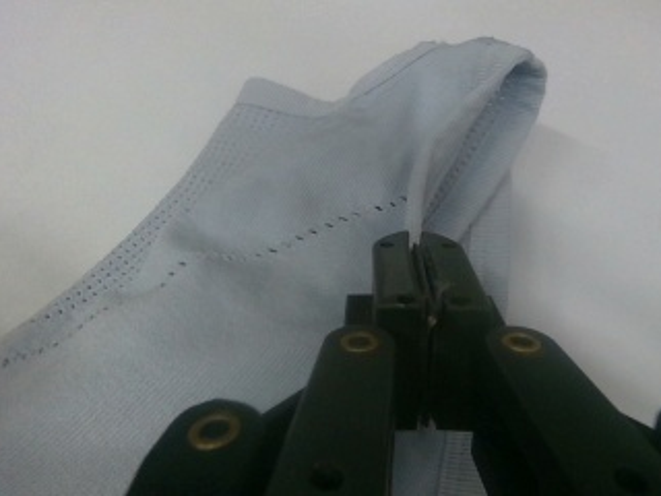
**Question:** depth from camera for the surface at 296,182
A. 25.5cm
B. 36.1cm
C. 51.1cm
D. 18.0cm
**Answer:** D. 18.0cm

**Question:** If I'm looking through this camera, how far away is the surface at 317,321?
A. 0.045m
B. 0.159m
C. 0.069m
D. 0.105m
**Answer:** B. 0.159m

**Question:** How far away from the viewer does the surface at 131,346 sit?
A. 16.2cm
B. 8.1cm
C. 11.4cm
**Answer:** A. 16.2cm

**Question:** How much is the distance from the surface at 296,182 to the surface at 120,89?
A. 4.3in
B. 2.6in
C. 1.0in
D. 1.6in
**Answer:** A. 4.3in

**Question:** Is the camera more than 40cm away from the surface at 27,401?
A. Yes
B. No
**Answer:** B. No

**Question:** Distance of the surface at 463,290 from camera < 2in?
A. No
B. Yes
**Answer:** A. No

